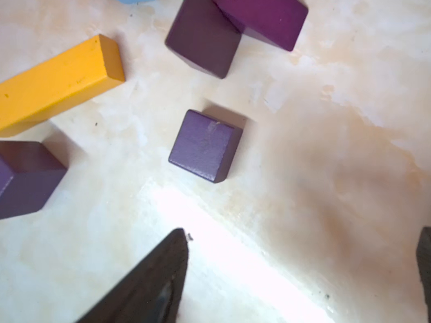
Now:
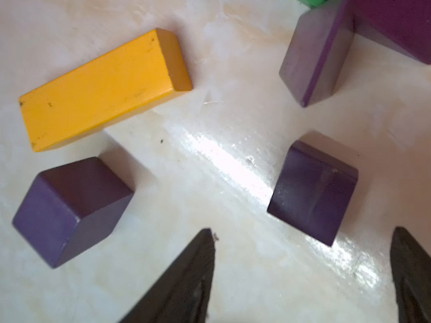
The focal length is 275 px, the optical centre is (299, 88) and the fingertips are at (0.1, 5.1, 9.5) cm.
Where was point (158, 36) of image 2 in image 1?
[100, 39]
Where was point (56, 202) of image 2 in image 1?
out of view
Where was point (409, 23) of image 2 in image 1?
[266, 20]
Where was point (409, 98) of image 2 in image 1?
[277, 75]
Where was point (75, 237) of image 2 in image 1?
[7, 197]
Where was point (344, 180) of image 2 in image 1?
[224, 128]
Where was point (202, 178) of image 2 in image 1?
[125, 151]
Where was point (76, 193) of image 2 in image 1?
[16, 158]
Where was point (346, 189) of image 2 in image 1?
[226, 137]
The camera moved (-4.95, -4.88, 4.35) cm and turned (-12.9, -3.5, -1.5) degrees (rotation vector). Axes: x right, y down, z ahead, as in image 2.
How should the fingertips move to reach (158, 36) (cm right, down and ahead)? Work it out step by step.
In image 1: (100, 39)
Lens distortion: small
Corrected for the turn = (100, 39) rotated by (12.9, 3.5, 1.5) degrees = (114, -30)
Disparity in y = -30 − 36 = -66 px
Pixels from centre = -30 − 88 = -118 px
Depth = (focal length × move down − pixels from centre × move ahead) / disparity = (275 × (-4.88) − (-118) × 4.35) / (-66) = (-1342 − (-513.3)) / (-66) = -828.7 / (-66) = 12.6 cm
Right of the camera ≈ -6.5 cm
Down from the camera ≈ -2.2 cm
From the fingertips = (right, down, depth) − fingertips = (-6.5, -2.2, 12.6) − (0.1, 5.1, 9.5) = (-6.6, -7.3, 3.1) cm
Would the fingertips close on that exact spot? no
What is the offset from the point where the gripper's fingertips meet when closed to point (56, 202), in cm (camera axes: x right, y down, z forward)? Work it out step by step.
In image 1: out of view, so can't triangulate
Depth by eye ≈ 12.1 cm
Right of the camera ≈ -10.7 cm
Down from the camera ≈ 4.7 cm
From the fingertips = (right, down, depth) − fingertips = (-10.7, 4.7, 12.1) − (0.1, 5.1, 9.5) = (-10.8, -0.4, 2.6) cm
Would the fingertips close on that exact spot? no
